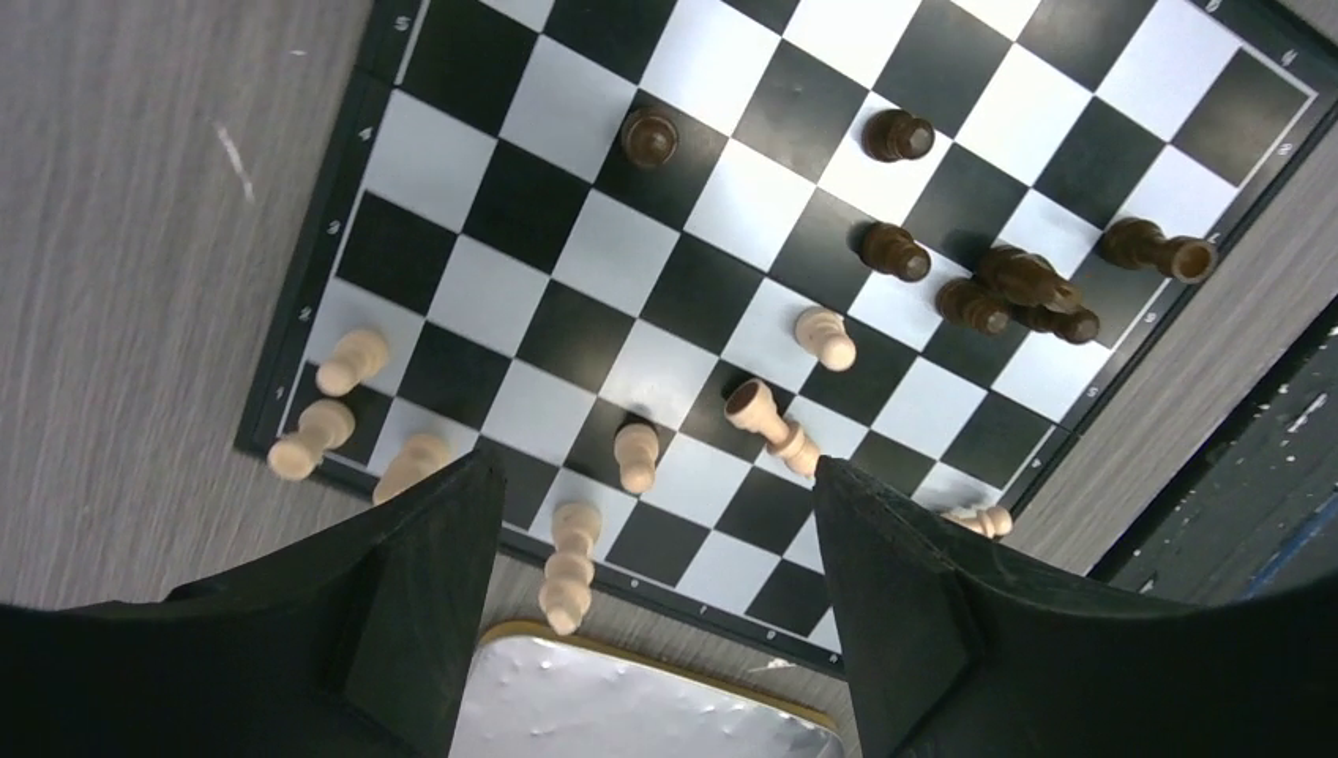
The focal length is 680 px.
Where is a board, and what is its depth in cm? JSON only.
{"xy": [583, 288], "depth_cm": 22.6}
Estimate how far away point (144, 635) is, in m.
0.05
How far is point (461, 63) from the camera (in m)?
0.20
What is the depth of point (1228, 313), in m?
0.26
